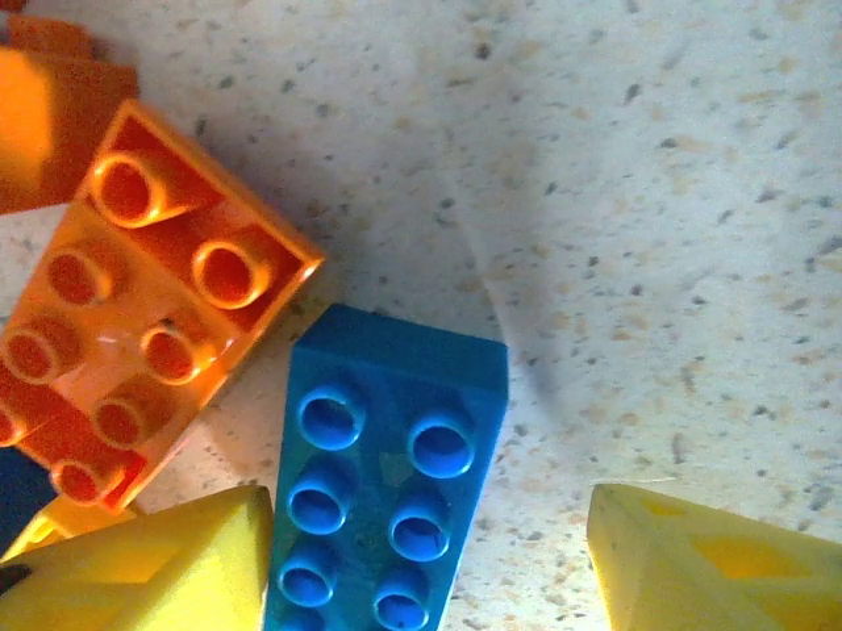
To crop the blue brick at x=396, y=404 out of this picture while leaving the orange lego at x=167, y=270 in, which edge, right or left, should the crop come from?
right
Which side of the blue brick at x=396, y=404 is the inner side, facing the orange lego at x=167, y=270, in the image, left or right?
left
